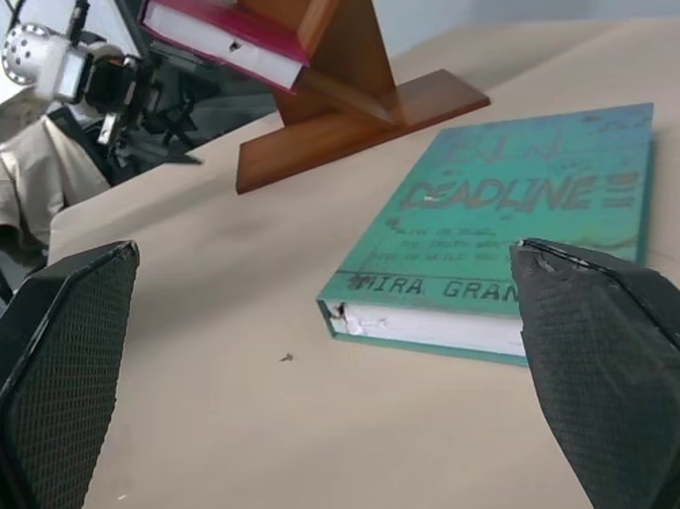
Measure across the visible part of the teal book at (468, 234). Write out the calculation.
Physical size: about 16.2 cm
Endpoints: (365, 234), (645, 234)
Size in the image = 645 - 365 = 280 px
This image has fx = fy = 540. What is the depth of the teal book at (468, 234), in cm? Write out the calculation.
Distance = focal length * physical size / size in the image = 540 * 16.2 / 280 = 31.2 cm
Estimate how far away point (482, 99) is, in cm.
56.2
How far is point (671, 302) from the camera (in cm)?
6.7
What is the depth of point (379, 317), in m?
0.304
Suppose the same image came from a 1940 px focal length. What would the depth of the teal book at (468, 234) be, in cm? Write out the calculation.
Distance = focal length * physical size / size in the image = 1940 * 16.2 / 280 = 112.2 cm
